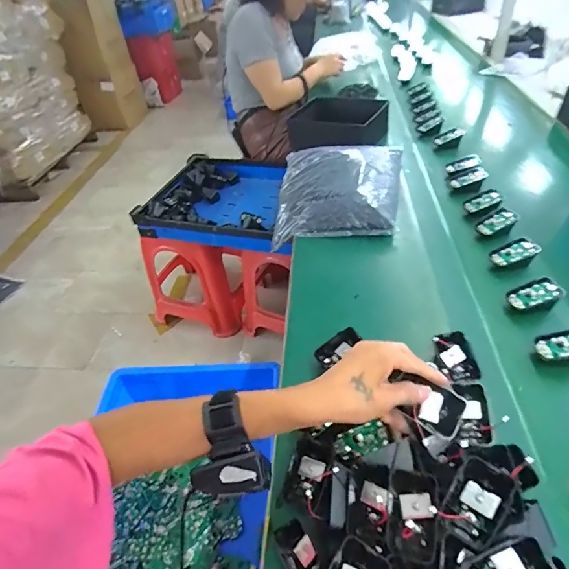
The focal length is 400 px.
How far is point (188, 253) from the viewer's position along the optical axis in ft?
4.60

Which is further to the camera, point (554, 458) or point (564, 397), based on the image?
point (564, 397)

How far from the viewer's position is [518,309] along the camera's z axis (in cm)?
60.6

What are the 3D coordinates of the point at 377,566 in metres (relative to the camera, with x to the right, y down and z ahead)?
(0.079, 0.238, 0.334)

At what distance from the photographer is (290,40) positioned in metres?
1.44

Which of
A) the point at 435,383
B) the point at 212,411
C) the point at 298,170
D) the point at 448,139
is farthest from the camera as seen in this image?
the point at 448,139

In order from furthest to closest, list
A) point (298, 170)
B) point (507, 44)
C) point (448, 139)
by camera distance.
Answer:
point (507, 44), point (448, 139), point (298, 170)

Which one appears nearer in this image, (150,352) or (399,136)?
(399,136)

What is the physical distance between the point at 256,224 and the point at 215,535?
864mm

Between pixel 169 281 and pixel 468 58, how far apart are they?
5.611ft

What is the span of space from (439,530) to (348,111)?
3.568 ft

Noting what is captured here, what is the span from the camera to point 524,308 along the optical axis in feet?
1.95

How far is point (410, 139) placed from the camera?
116.4 cm

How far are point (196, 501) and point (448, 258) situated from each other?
2.232ft

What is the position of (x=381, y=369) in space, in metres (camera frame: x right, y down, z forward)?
(0.091, 0.080, 0.373)

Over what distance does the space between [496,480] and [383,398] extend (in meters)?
0.12

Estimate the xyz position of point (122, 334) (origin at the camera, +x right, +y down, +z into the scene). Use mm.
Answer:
(-670, 205, 1631)

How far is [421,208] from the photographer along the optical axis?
85.3 cm

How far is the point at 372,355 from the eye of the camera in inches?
14.79

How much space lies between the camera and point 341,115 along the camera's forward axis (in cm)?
115.1

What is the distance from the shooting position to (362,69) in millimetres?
1737

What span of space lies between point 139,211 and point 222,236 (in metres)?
0.33

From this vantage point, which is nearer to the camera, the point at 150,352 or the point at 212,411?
the point at 212,411
